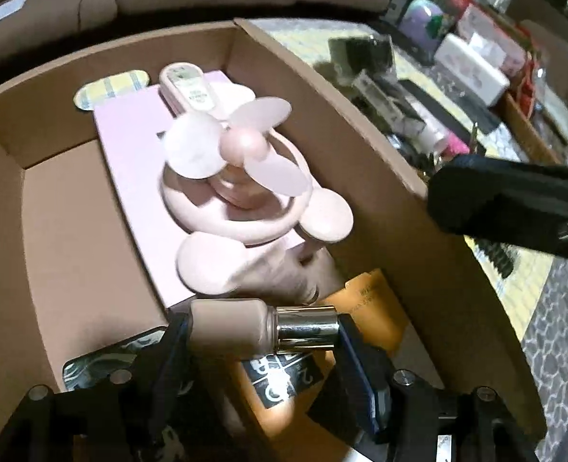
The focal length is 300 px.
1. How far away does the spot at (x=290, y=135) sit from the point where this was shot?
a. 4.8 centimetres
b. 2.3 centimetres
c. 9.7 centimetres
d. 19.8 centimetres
d. 19.8 centimetres
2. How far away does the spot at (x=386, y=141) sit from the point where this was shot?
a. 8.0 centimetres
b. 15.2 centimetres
b. 15.2 centimetres
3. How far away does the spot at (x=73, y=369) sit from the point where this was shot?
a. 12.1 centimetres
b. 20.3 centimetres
a. 12.1 centimetres
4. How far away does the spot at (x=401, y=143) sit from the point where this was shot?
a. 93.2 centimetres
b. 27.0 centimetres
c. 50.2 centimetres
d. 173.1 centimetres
b. 27.0 centimetres
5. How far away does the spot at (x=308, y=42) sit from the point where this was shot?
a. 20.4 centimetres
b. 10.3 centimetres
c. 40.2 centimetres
c. 40.2 centimetres
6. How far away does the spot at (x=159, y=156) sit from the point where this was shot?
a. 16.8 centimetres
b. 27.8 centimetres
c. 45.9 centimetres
a. 16.8 centimetres
